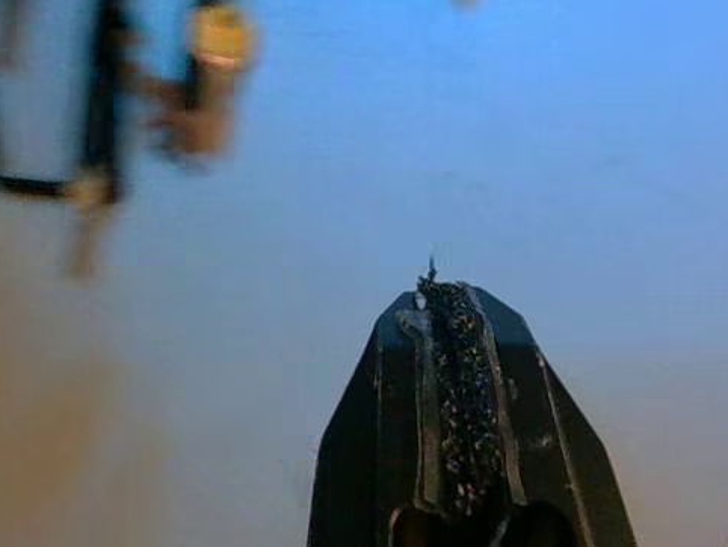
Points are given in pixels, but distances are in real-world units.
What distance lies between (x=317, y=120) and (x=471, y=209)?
7.4 centimetres

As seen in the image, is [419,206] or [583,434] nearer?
[583,434]

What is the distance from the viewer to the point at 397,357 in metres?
0.087

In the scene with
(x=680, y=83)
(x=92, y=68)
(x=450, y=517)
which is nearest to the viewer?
(x=450, y=517)

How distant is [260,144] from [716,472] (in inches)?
9.22

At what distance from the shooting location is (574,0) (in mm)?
224

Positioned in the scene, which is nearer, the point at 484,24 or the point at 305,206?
the point at 484,24

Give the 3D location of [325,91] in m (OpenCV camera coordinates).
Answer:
(-0.016, -0.076, 0.249)

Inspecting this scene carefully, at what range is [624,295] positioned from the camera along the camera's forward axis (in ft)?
0.805

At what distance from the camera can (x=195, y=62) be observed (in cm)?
25.4

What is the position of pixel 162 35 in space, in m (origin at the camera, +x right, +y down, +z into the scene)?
(-0.086, -0.102, 0.255)

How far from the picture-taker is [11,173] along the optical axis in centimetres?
28.8

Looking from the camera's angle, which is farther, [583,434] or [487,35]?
[487,35]

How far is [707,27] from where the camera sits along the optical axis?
0.714 feet

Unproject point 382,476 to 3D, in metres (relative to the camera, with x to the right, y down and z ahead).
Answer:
(0.002, 0.023, 0.071)

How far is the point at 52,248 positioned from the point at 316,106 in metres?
0.150

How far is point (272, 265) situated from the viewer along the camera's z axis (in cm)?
27.2

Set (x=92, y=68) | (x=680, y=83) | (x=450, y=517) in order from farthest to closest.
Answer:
1. (x=92, y=68)
2. (x=680, y=83)
3. (x=450, y=517)

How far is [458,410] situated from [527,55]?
193mm

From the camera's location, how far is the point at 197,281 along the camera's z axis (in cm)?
28.3

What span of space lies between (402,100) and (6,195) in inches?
7.75

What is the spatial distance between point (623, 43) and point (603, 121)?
0.030 m

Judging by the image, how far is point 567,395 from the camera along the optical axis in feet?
0.269
